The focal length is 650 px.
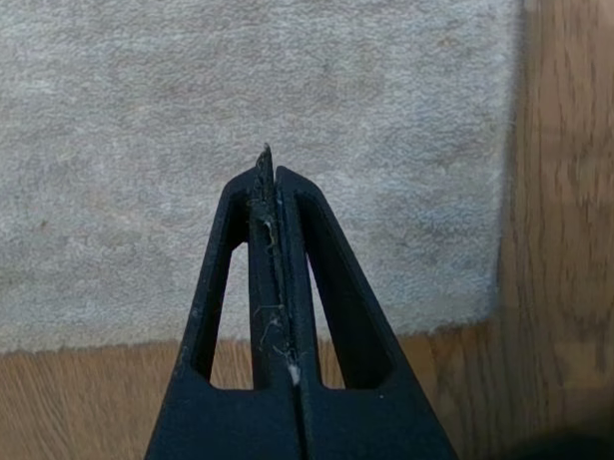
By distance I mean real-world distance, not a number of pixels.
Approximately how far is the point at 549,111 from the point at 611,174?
6.9 cm

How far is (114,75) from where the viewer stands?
43.4 cm

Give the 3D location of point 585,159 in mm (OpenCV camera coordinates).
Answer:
(198, -51, 497)

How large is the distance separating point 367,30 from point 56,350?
350 millimetres

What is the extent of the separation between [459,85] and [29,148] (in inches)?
12.13

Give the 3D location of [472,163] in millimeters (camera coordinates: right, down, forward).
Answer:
(115, -47, 476)

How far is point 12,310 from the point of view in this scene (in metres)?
0.494

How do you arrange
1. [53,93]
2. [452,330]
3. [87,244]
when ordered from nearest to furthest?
1. [53,93]
2. [87,244]
3. [452,330]

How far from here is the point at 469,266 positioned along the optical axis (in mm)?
501

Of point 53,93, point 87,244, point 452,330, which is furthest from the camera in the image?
point 452,330

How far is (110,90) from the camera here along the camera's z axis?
438 millimetres

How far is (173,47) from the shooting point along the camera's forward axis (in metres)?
0.432

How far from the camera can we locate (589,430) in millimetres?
588

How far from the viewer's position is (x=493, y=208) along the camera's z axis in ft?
1.610

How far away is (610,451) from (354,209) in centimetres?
29.3

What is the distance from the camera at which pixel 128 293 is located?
19.45 inches

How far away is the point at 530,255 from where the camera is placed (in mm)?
524

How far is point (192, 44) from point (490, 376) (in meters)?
0.362

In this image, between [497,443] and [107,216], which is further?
[497,443]

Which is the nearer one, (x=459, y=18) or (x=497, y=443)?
(x=459, y=18)

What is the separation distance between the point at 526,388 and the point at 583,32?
0.287 meters

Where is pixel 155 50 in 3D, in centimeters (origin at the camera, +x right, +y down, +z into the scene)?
(-10.5, -12.4, 43.1)

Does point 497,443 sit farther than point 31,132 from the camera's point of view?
Yes
